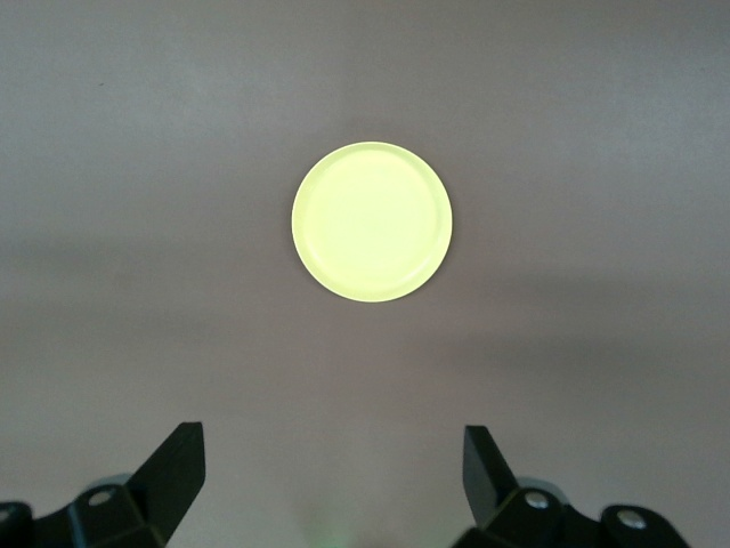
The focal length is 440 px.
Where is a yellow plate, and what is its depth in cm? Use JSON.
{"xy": [371, 214], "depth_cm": 52.3}
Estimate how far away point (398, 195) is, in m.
0.516
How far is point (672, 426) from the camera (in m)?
0.563
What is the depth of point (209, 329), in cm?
56.7
